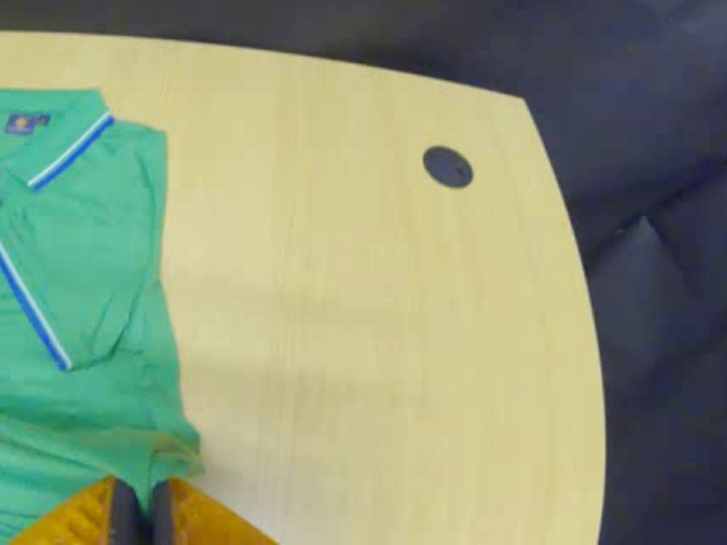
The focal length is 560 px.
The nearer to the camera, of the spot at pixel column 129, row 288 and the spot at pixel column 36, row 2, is the spot at pixel column 129, row 288.
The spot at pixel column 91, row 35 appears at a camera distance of 51cm.
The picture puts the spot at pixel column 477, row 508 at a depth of 38cm.
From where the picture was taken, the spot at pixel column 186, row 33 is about 53cm away.
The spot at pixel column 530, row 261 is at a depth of 52cm.
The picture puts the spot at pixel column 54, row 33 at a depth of 49cm.
